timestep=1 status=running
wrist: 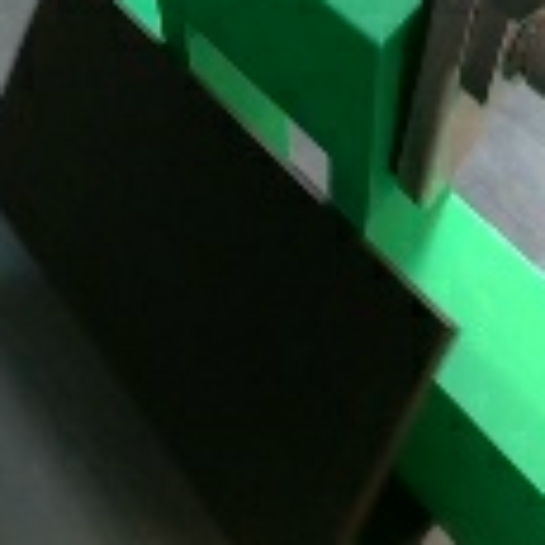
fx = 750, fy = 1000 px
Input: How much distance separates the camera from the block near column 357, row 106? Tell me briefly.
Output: 124 millimetres or so.
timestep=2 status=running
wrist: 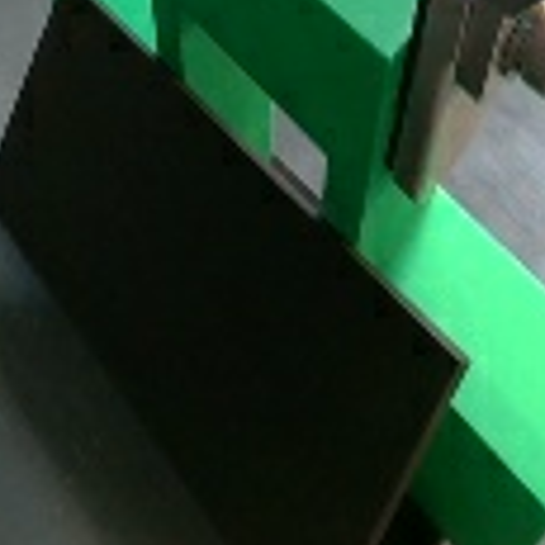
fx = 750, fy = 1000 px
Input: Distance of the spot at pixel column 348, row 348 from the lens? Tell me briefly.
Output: 136 millimetres or so.
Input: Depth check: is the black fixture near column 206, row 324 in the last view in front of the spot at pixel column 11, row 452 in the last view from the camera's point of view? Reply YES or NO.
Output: NO.
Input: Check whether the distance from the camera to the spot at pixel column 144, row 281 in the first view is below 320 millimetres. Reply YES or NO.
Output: YES.
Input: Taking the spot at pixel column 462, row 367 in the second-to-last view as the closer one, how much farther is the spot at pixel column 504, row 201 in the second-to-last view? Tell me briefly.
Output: I'd say 247 millimetres.
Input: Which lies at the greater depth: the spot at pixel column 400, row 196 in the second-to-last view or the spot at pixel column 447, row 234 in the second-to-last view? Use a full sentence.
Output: The spot at pixel column 447, row 234 in the second-to-last view sits farther back.
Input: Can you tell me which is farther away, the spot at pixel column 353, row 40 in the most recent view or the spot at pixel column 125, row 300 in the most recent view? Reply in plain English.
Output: The spot at pixel column 125, row 300 in the most recent view.
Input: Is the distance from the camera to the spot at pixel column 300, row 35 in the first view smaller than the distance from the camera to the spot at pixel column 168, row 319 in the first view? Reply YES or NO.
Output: YES.
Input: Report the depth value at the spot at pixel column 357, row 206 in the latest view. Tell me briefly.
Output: It's roughly 133 millimetres from the lens.
